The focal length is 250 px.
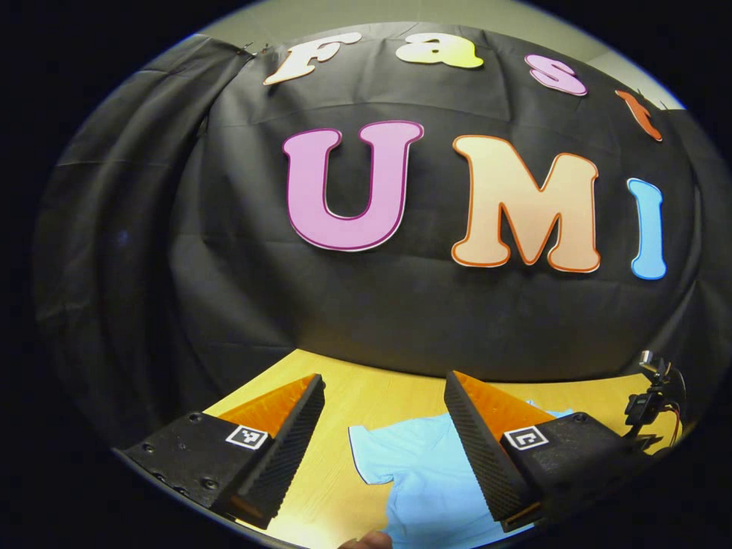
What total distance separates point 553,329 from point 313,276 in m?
0.55

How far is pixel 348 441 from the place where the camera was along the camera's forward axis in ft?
1.09

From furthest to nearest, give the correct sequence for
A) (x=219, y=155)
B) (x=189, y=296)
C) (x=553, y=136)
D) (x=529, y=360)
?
(x=189, y=296) → (x=219, y=155) → (x=529, y=360) → (x=553, y=136)

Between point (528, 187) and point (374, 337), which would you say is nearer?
point (528, 187)

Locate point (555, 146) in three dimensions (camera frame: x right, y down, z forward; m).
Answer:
(0.385, -0.313, 0.322)

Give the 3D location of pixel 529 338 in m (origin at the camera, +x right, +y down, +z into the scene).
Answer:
(0.353, 0.160, 0.426)

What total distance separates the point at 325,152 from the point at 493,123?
0.36 meters

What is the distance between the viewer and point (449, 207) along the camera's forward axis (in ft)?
1.35

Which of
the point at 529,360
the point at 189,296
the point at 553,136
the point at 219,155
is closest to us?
the point at 553,136

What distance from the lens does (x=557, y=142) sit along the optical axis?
319mm

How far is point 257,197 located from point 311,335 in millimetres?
402

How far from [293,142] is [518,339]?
708 millimetres

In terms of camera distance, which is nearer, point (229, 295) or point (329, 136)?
point (329, 136)

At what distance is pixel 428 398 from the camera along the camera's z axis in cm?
44.5

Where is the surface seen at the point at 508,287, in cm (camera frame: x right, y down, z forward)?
(27.6, 2.9, 41.6)

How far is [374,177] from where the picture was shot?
1.413ft

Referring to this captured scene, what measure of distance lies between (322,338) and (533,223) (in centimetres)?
55.1

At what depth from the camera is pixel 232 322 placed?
0.60 m

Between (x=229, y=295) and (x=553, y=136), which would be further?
(x=229, y=295)

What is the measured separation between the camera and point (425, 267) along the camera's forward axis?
0.45 m

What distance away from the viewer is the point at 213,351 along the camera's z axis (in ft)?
2.04

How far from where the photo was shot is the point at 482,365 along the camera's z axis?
47.9cm

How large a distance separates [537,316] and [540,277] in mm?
98
